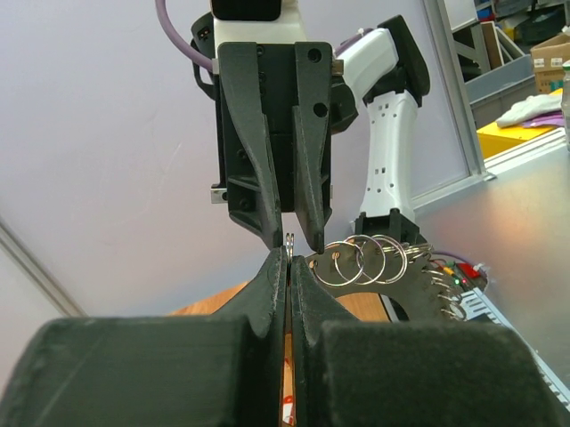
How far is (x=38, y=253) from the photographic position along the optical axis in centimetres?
81.5

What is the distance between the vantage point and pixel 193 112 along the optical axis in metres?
0.703

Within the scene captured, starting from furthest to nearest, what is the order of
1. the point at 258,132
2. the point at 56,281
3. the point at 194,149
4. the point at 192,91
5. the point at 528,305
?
the point at 56,281 → the point at 194,149 → the point at 192,91 → the point at 528,305 → the point at 258,132

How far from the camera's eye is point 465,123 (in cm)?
71.5

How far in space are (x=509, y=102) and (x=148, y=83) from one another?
6.047ft

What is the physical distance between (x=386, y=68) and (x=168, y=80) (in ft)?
1.415

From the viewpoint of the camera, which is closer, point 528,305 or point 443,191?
point 528,305

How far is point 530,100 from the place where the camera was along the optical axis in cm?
114.7

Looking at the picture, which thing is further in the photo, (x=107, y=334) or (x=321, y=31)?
(x=321, y=31)

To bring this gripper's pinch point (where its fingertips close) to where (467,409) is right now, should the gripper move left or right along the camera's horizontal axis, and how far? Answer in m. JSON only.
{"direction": "right", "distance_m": 0.016}

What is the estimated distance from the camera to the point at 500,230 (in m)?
0.572

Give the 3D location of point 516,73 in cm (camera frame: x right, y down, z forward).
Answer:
(125.4, -79.7, 191.0)

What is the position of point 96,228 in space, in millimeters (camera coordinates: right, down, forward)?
(-447, 26, 796)

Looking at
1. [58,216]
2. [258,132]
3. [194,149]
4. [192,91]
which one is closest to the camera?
[258,132]

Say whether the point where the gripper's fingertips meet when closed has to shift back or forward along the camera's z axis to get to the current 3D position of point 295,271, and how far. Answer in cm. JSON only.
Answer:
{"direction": "back", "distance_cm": 3.4}

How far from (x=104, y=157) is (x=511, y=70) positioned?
2.162 metres

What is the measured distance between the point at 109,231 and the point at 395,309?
0.649m

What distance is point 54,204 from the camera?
76.9 cm

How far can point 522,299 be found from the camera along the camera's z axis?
1.448 ft

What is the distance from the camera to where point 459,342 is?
0.033 m

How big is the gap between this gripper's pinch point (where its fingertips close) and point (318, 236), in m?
0.016

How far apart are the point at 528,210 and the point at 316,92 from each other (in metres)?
0.558

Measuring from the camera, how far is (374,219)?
46.1 cm

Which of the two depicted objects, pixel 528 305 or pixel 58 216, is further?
pixel 58 216

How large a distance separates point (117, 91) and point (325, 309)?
746mm

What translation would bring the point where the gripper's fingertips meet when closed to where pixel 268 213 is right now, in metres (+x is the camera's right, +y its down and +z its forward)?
(-0.009, -0.020, 0.004)

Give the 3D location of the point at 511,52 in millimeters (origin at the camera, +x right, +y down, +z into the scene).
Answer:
(2271, -1684, 3528)
